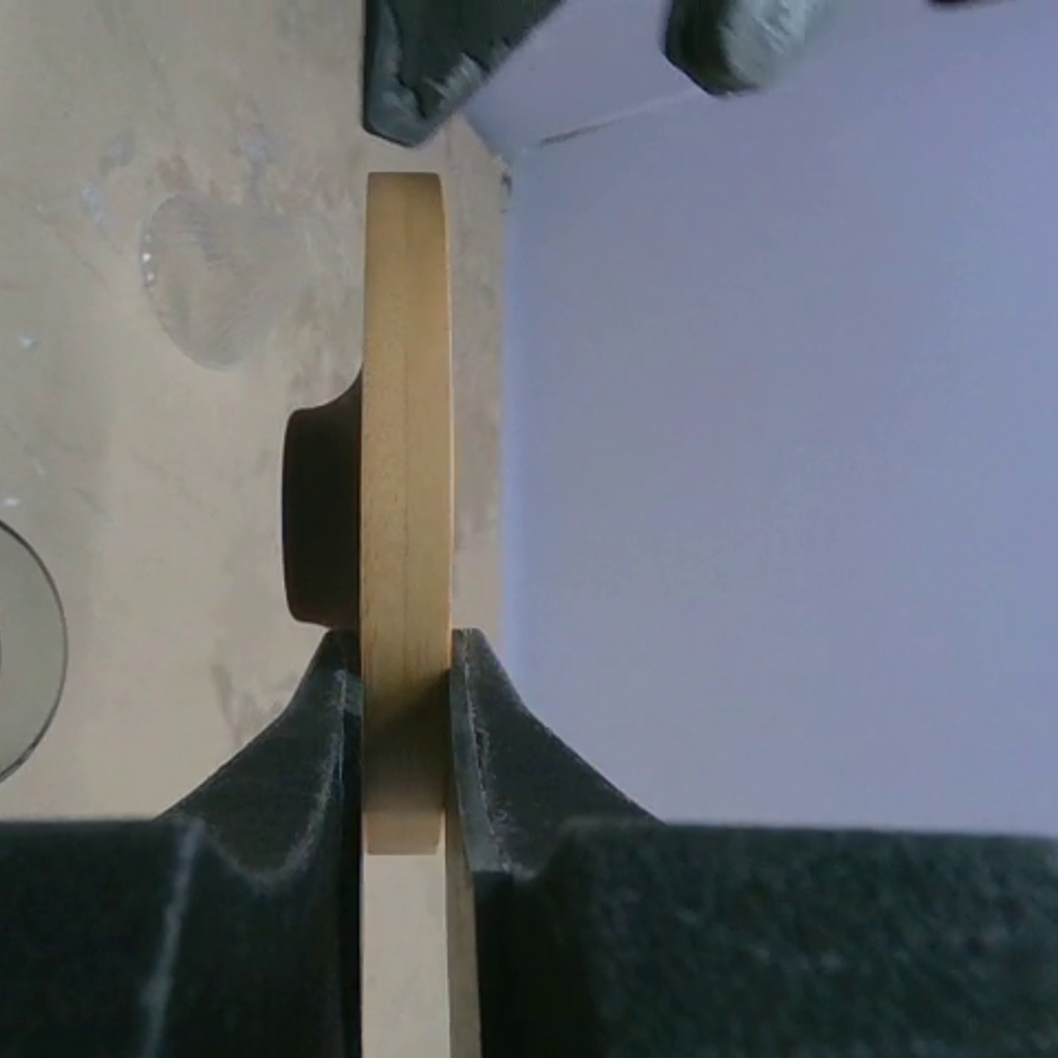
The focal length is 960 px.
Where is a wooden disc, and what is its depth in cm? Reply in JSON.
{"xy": [408, 243], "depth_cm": 12.8}
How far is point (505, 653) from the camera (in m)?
0.80
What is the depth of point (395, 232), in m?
0.13
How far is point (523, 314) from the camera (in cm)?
89.8
